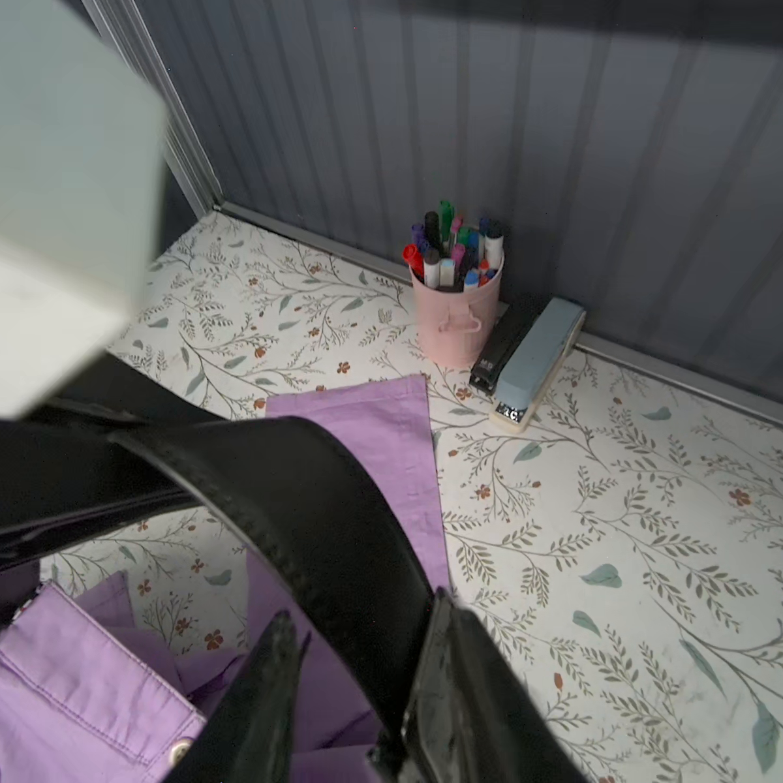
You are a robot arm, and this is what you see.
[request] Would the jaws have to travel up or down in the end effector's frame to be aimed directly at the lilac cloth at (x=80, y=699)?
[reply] down
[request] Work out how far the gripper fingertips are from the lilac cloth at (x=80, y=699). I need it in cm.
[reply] 25.1
